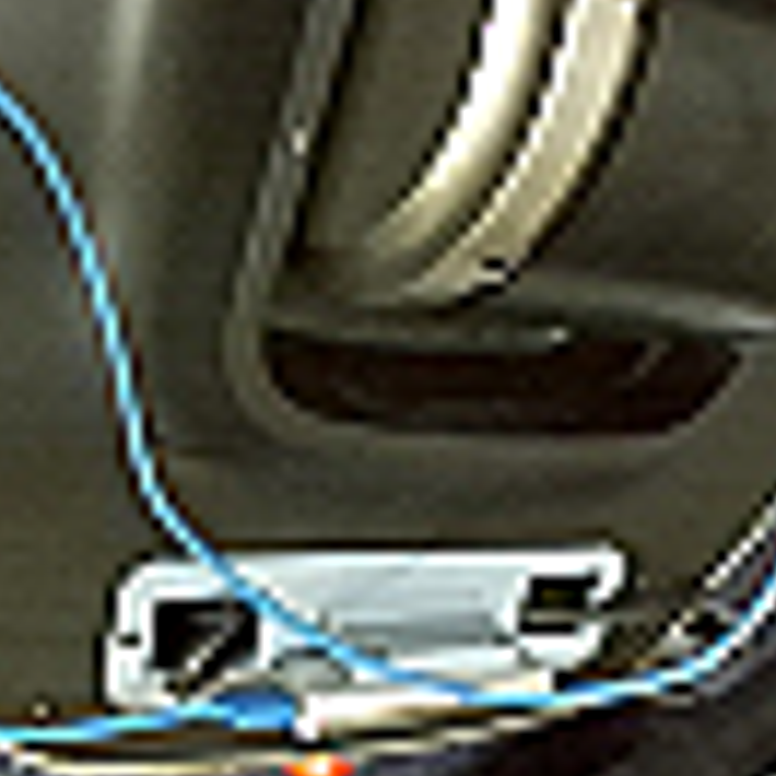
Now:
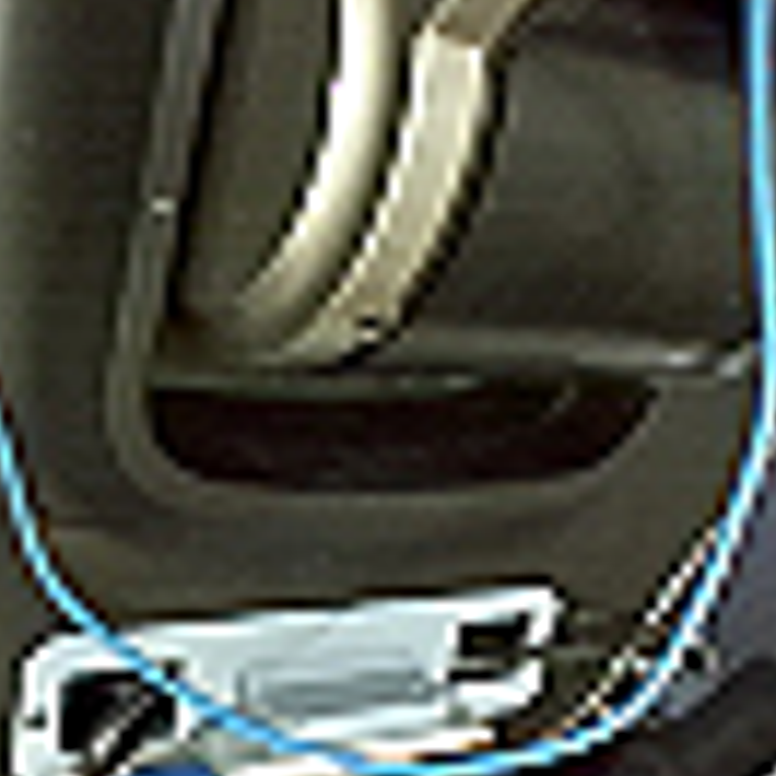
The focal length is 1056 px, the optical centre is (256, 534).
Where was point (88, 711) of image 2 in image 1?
[178, 634]
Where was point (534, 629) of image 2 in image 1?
[602, 585]
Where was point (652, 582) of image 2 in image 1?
[718, 546]
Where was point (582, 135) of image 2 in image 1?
[717, 89]
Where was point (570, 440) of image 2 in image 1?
[651, 402]
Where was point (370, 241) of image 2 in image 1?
[511, 179]
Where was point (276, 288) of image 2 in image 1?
[404, 228]
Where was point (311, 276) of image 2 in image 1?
[442, 217]
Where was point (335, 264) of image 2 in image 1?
[472, 203]
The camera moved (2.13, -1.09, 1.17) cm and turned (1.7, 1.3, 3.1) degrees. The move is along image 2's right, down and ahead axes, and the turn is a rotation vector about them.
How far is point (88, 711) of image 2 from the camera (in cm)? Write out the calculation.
Match in image 1: (178, 634)
Lens distortion: small
Without the rotation = (178, 634) rotated by (-1.7, -1.3, -3.1) degrees = (160, 671)
Disparity in x = 160 - 88 = 72 px
Pixels from centre = 160 - 256 = -96 px
Depth = (focal length * move right - pixels from centre * move ahead) / disparity = (1056 * 2.13 - (-96) * 1.17) / 72 = (2249.28 - (-112.32)) / 72 = 2361.6 / 72 = 32.8 cm
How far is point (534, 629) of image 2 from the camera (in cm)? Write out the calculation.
Match in image 1: (602, 585)
Lens distortion: small
Without the rotation = (602, 585) rotated by (-1.7, -1.3, -3.1) degrees = (579, 598)
Disparity in x = 579 - 534 = 45 px
Pixels from centre = 579 - 256 = 323 px
Depth = (focal length * move right - pixels from centre * move ahead) / disparity = (1056 * 2.13 - 323 * 1.17) / 45 = (2249.28 - 377.91) / 45 = 1871.37 / 45 = 41.6 cm
